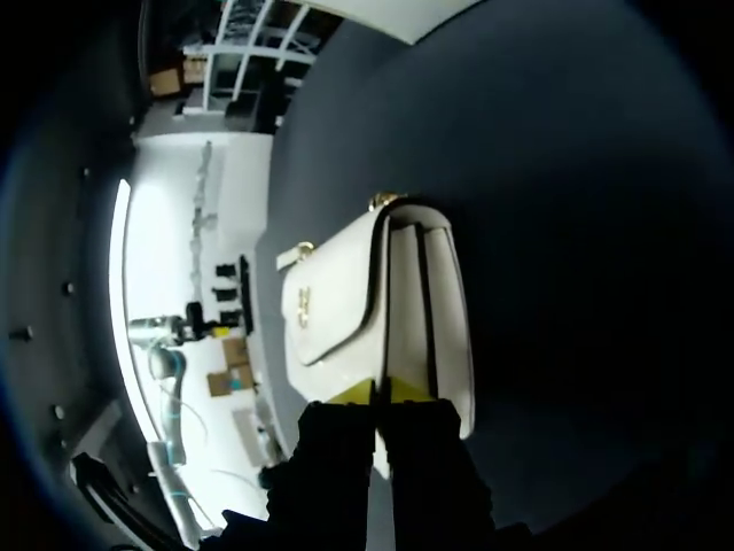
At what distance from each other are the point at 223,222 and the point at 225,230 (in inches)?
0.92

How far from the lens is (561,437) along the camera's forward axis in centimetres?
8.0

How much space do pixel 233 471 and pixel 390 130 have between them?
3.828 m

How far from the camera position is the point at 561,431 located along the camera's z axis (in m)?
0.081

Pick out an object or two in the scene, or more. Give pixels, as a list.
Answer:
- bag (345,303)

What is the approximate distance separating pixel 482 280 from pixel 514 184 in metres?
0.055

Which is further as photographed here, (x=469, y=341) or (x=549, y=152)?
(x=469, y=341)

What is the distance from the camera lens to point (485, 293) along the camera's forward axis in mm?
123

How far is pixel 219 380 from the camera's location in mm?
2190

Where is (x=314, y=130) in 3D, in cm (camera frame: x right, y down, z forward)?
(-10.0, -24.1, 31.3)

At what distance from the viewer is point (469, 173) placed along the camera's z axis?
0.402ft

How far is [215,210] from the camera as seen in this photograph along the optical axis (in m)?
2.458

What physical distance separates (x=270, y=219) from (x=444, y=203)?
56.4cm

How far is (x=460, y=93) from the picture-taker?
114mm

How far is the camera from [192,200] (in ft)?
7.446

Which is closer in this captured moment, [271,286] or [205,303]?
[271,286]

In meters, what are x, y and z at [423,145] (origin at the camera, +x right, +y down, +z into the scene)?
(0.031, -0.097, 0.147)

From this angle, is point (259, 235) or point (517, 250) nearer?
point (517, 250)
